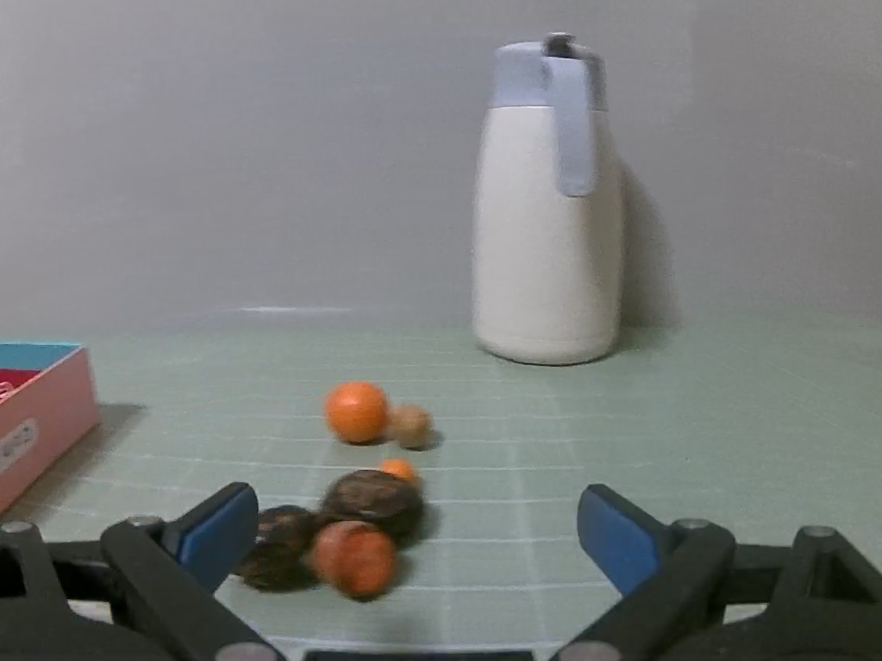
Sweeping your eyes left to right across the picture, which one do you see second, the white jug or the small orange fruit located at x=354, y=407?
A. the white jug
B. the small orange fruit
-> A
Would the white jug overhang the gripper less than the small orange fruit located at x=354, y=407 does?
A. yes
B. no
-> B
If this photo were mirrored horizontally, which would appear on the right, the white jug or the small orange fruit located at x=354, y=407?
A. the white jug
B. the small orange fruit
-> B
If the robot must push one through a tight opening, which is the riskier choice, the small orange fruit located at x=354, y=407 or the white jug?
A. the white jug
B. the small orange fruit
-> A
